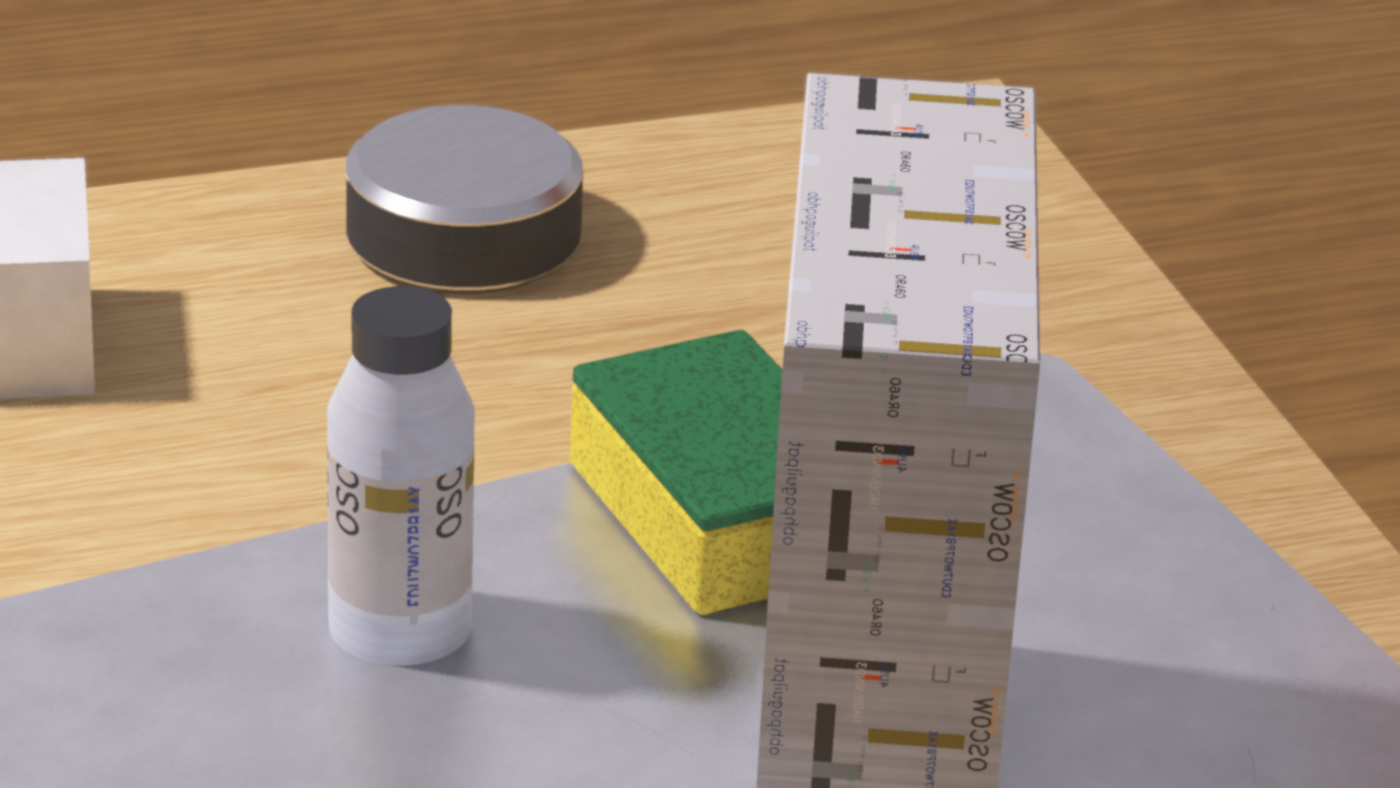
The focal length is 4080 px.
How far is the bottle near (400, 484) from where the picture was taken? 1.22 m
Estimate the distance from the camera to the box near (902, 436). 1.06 m
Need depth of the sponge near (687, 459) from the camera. 1.29 m
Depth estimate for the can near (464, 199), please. 1.43 m
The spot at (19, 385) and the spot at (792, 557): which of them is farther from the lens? the spot at (19, 385)
